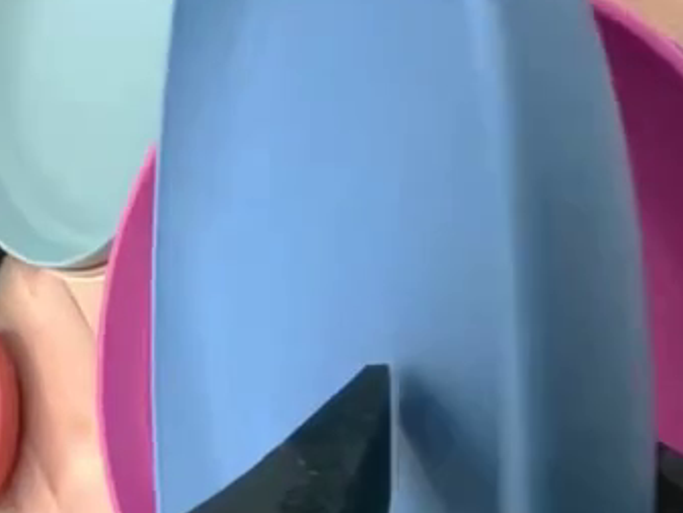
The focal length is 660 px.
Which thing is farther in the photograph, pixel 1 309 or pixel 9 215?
pixel 1 309

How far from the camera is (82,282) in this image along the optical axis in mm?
599

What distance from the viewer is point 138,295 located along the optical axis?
0.217 metres

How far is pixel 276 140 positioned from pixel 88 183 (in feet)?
0.529

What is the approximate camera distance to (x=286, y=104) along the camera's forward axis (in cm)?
16.2

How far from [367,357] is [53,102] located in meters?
0.249

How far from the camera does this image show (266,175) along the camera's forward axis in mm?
172

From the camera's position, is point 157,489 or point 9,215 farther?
point 9,215

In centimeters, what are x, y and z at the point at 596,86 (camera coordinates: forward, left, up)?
(6.1, -2.4, 1.6)

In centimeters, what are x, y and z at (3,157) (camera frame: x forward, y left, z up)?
(32.2, 15.8, 4.7)

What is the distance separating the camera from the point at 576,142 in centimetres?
5.7

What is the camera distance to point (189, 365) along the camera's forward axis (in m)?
0.204

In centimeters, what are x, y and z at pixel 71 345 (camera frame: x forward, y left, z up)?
(59.7, 23.7, -7.9)

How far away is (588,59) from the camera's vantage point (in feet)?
0.201

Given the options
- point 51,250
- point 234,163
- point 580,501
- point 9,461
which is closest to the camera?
point 580,501

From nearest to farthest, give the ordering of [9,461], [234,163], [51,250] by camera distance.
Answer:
[234,163]
[51,250]
[9,461]

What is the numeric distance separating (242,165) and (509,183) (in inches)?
5.43

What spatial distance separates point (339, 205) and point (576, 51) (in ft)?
0.262

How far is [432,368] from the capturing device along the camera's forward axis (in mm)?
99

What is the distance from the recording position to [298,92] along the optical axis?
155 millimetres

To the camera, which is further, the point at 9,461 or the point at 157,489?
the point at 9,461

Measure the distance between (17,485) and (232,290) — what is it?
0.552 meters

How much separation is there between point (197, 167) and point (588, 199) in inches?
6.23
